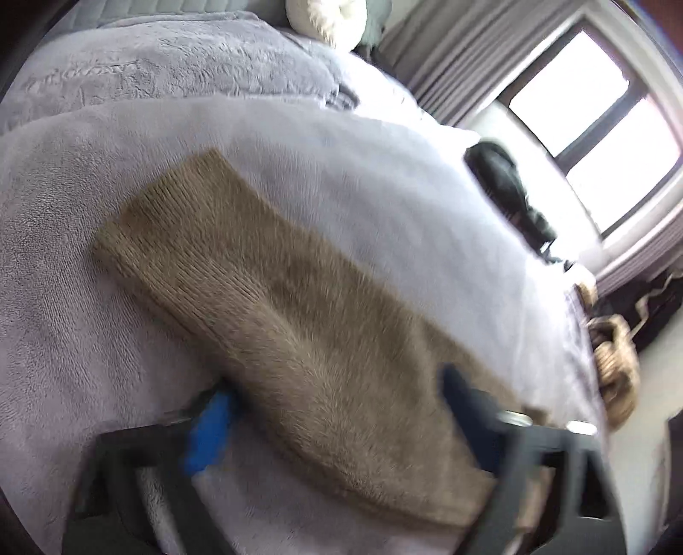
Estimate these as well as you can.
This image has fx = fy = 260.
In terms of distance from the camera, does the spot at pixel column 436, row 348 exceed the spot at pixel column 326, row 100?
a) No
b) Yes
a) No

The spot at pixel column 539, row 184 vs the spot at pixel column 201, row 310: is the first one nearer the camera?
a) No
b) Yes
a) No

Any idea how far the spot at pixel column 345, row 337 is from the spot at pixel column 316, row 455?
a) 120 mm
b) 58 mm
b) 58 mm

